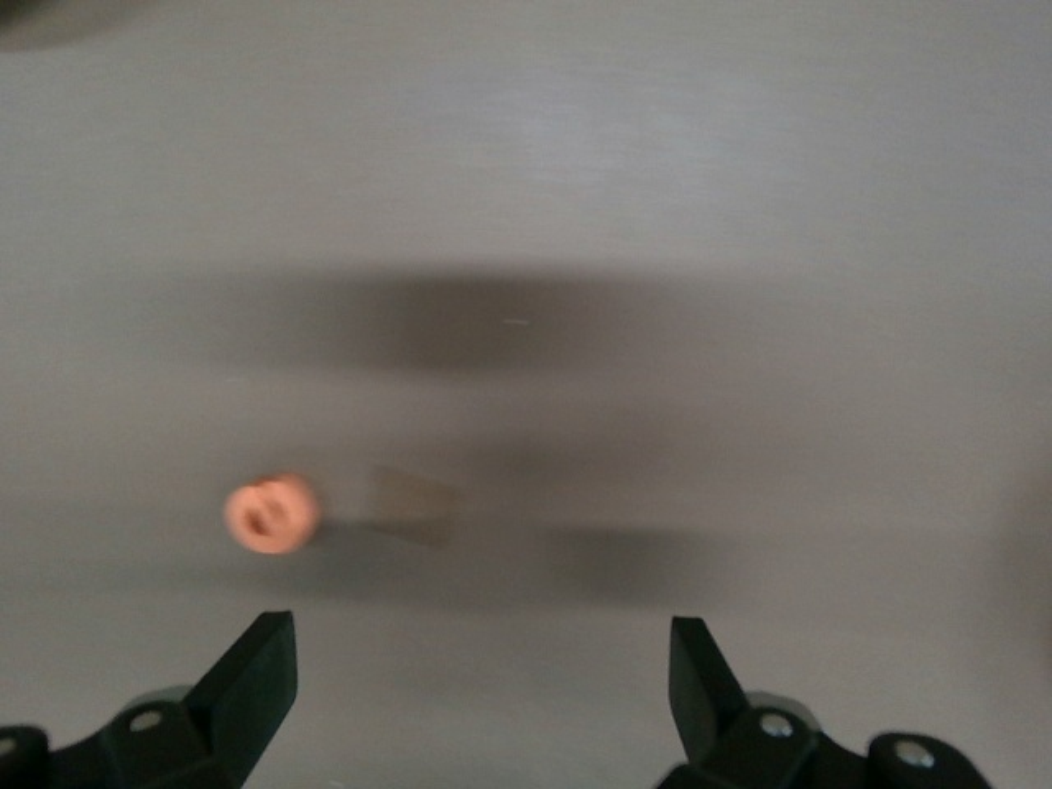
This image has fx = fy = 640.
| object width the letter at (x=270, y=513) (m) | 0.029 |
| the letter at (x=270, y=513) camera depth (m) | 0.207 |
